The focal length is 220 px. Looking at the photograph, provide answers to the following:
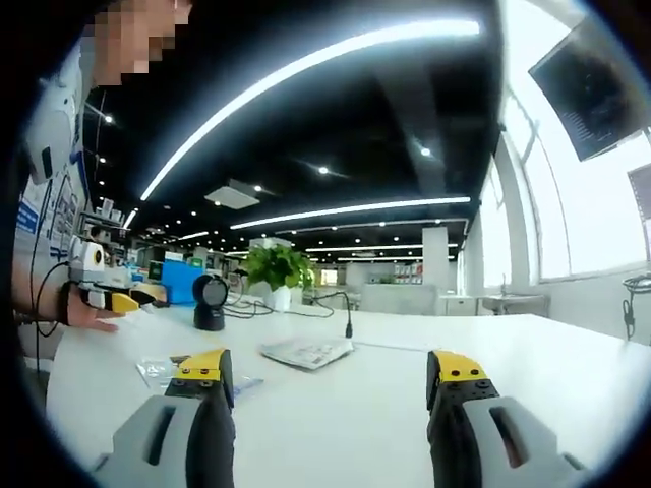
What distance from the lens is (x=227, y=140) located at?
8.822 ft

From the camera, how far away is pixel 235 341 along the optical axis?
38.5 cm

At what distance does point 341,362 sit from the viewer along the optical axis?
13.14 inches

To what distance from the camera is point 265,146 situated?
292.4 centimetres

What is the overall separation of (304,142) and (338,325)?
2913 millimetres

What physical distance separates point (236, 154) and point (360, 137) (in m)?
2.014

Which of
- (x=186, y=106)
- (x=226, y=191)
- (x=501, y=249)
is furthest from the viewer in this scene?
(x=226, y=191)

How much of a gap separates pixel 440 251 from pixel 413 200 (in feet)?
6.051

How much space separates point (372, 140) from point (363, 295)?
7.905 feet

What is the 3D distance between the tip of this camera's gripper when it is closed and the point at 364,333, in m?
0.483

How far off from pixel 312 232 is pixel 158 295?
486.3 cm

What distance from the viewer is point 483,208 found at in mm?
3449

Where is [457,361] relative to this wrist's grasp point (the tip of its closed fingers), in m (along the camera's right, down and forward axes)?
(0.047, -0.002, -0.044)

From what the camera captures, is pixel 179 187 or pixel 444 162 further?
pixel 179 187

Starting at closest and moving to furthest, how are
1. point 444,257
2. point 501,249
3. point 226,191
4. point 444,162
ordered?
point 501,249
point 444,162
point 226,191
point 444,257

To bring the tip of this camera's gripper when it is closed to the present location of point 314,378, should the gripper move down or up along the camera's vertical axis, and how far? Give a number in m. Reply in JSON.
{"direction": "down", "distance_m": 0.123}

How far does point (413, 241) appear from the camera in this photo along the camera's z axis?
541.1 centimetres

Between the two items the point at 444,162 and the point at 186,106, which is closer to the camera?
the point at 186,106

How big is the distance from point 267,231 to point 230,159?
2577 mm

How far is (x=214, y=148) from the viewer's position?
281.5 cm

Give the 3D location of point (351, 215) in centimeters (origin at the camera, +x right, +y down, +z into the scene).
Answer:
(31.3, -83.9, 500.1)

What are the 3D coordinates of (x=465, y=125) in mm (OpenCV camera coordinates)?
(1710, -1687, 2164)

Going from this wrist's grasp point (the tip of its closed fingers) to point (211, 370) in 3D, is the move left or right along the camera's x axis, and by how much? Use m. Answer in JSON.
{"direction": "left", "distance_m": 0.069}

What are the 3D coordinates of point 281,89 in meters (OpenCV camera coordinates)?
(-0.663, -1.880, 1.936)

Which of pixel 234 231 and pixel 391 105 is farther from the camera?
pixel 234 231

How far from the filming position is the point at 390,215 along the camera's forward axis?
4925 mm

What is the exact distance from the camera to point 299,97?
2.069m
